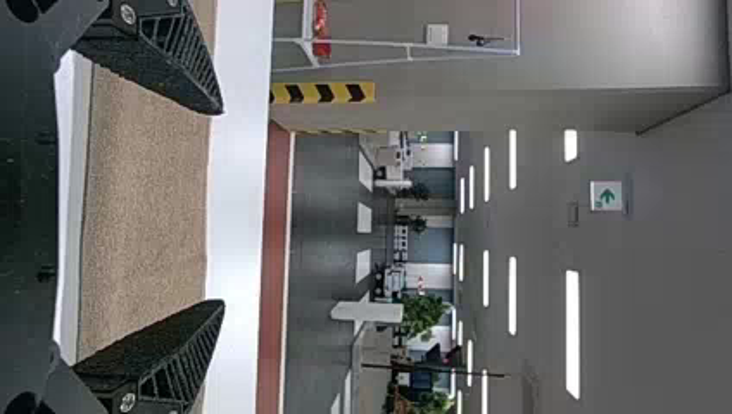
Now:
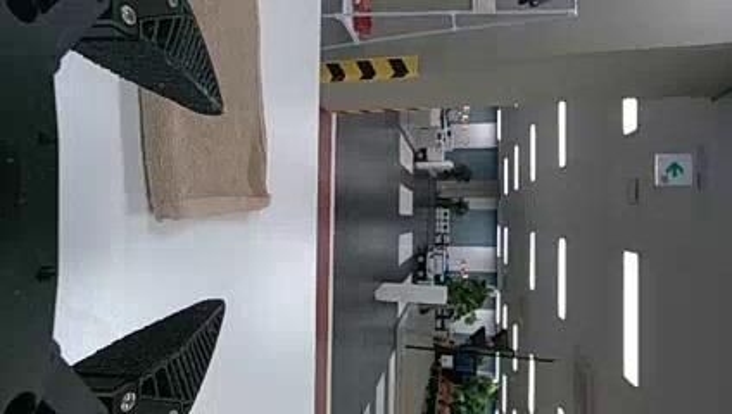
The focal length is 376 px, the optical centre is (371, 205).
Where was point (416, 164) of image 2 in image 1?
[376, 182]
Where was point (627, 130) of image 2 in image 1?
[568, 157]
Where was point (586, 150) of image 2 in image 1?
[533, 174]
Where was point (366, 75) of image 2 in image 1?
[325, 97]
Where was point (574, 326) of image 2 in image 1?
[523, 341]
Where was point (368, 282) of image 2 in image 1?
[325, 299]
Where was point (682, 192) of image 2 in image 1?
[614, 216]
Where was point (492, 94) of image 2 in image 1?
[445, 121]
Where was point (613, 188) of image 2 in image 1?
[557, 211]
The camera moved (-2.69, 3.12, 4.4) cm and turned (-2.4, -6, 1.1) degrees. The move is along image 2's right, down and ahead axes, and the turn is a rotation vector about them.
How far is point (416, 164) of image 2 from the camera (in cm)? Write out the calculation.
Match in image 1: (376, 182)
Lens distortion: small
Corrected for the turn = (376, 182) rotated by (2.4, 6, -1.1) degrees = (415, 165)
Parallax in x = 415 - 416 = -1 px, too small to triangulate
Depth by eye: about 888.8 cm
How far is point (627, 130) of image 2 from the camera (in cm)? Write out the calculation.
Match in image 1: (568, 157)
Lens distortion: small
Corrected for the turn = (568, 157) rotated by (2.4, 6, -1.1) degrees = (622, 133)
Parallax in x = 622 - 627 = -5 px, too small to triangulate
Depth by eye: about 363.9 cm
